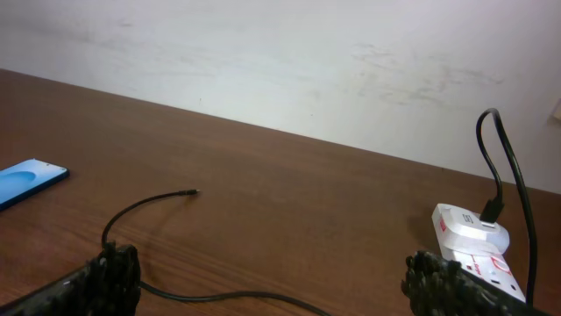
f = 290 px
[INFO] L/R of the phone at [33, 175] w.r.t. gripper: Left.
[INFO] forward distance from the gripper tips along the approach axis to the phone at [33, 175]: 27 centimetres.
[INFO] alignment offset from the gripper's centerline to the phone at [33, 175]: Left: 34 centimetres and down: 11 centimetres.
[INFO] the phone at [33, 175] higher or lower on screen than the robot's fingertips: Higher.
